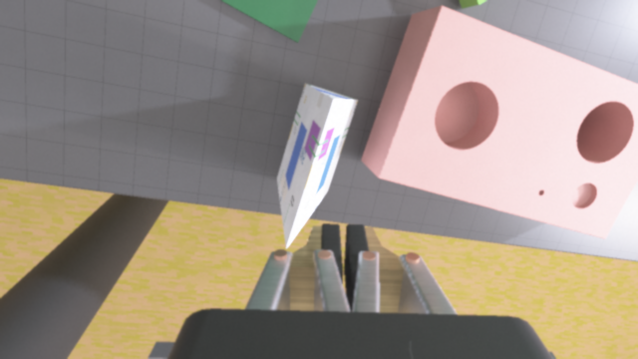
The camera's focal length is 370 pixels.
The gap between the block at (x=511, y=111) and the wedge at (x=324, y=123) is 1.8 cm.
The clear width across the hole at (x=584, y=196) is 2.1 cm.
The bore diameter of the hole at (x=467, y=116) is 4.5 cm.
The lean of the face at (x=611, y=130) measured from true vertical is 0°.
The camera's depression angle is 70°.
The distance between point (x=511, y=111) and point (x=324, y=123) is 15.0 cm.
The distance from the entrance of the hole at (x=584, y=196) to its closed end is 0.5 cm.
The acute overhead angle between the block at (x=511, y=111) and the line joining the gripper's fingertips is 16°.
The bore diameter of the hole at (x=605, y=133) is 4.4 cm.
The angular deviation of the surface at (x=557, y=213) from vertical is 90°.
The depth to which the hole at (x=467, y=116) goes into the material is 2.4 cm.
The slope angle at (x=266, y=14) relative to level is 0°.
